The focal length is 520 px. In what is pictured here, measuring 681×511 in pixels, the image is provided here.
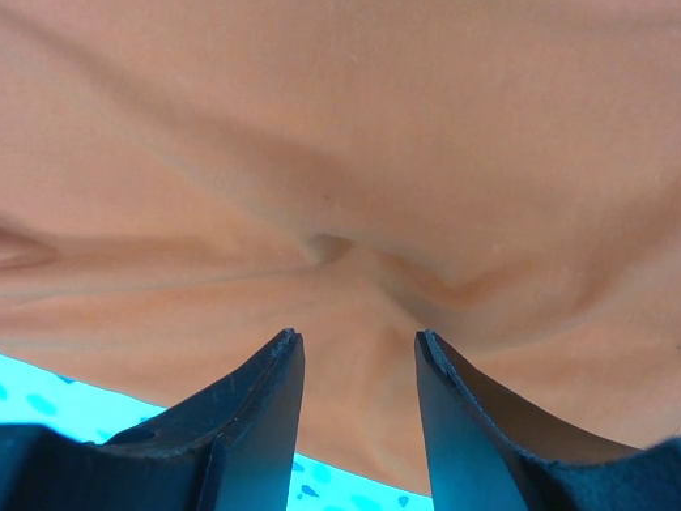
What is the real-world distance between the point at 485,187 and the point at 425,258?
30mm

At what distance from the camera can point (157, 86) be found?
6.29 inches

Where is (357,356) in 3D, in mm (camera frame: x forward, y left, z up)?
(193, -7, -38)

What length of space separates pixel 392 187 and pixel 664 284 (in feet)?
0.304

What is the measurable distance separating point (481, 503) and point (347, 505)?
0.622ft

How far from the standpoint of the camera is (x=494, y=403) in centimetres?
8.8

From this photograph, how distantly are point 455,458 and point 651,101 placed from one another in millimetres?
113

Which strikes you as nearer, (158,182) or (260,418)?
(260,418)

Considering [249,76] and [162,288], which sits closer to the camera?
[249,76]

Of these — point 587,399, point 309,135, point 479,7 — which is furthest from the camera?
point 587,399

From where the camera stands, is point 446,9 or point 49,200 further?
point 49,200

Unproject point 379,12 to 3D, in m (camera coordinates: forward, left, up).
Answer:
(0.140, -0.011, 0.065)

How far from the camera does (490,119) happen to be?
0.482 ft

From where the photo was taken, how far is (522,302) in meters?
0.171

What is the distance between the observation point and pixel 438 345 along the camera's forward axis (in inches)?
4.90

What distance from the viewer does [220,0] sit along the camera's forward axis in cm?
14.5

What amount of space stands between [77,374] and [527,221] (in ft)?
0.634

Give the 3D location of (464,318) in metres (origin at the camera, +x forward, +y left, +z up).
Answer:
(0.177, -0.043, -0.022)

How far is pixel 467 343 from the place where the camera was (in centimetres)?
18.2

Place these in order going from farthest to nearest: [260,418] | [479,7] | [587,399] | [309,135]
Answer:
[587,399] → [309,135] → [479,7] → [260,418]

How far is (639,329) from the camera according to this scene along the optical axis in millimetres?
167

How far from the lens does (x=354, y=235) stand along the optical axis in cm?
17.1
